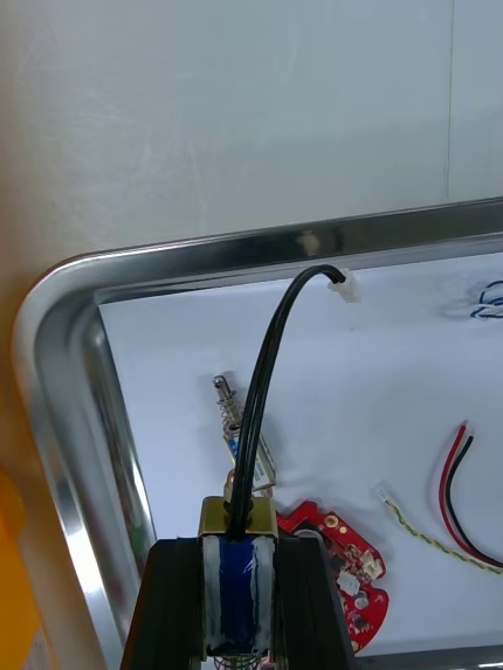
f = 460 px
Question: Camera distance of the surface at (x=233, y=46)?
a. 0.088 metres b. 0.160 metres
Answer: b. 0.160 metres

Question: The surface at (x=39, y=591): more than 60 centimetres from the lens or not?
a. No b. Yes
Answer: a. No

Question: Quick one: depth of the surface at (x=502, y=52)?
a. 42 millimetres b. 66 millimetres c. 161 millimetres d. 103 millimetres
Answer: c. 161 millimetres

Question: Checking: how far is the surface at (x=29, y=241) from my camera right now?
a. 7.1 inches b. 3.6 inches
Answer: a. 7.1 inches

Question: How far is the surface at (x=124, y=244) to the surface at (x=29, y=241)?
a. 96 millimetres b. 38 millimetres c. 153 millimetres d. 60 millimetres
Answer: b. 38 millimetres

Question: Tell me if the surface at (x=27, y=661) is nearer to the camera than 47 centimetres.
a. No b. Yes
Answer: b. Yes

